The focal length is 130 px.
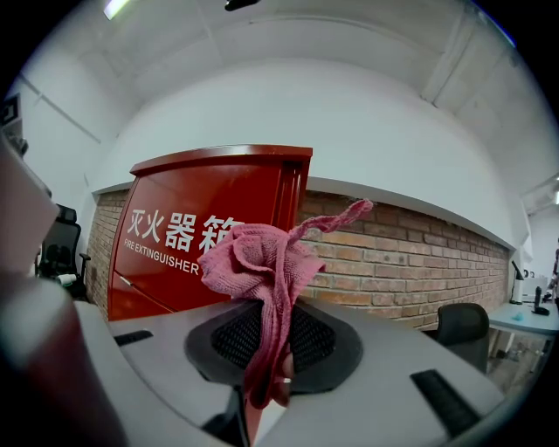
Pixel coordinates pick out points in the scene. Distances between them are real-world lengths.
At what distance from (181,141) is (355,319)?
90.7 cm

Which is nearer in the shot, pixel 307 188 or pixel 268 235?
pixel 268 235

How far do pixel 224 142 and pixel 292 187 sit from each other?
1.790 ft

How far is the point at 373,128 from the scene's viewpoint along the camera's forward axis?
0.439 metres

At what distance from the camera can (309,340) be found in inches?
2.62

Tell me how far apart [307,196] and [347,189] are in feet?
0.566

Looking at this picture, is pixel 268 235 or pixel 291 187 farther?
pixel 291 187

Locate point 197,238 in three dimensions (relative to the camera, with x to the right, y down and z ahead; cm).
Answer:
(-8.7, 1.1, 13.3)

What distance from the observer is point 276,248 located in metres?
0.101

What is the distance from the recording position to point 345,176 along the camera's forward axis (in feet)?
1.350

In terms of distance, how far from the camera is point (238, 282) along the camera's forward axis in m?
0.092

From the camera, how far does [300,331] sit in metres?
0.076

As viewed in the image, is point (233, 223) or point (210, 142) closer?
point (233, 223)

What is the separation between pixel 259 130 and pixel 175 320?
64.1 centimetres

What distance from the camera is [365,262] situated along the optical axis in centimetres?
47.7

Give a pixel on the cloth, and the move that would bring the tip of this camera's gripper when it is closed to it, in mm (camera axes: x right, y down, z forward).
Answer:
(263, 257), offset (-4, -30, -5)

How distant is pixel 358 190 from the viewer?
17.45 inches

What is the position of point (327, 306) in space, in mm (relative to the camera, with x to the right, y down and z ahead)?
(35, 55, 83)

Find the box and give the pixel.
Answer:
(202, 228)
